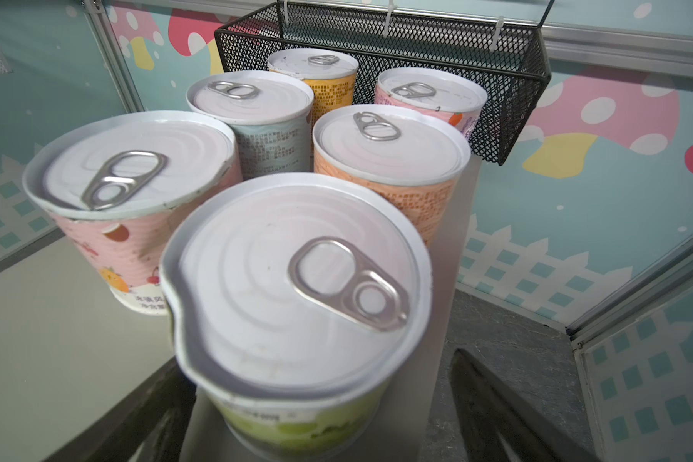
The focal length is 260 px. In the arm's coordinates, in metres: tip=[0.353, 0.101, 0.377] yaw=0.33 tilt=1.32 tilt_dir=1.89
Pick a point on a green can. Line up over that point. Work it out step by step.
Green can: at (298, 280)
Where the gripper would land: (319, 368)
Gap right in the picture ≈ -0.009 m
Gap up in the picture ≈ 0.005 m
Picture right, in the arm's axes = (cos(yaw), sin(yaw)) = (cos(0.33), sin(0.33)) = (0.946, 0.324)
Picture up, in the arm's axes = (-sin(yaw), cos(yaw)) = (-0.324, 0.946)
Move = gap right × picture right + gap up × picture up = -0.009 × (0.946, 0.324) + 0.005 × (-0.324, 0.946) = (-0.010, 0.002) m
Goal = tip + move = (0.353, 0.101) + (-0.010, 0.002) = (0.343, 0.103) m
Length of the move = √((-0.010)² + 0.002²) = 0.010 m
Already lined up (within 0.02 m)? 0.010 < 0.02, so yes
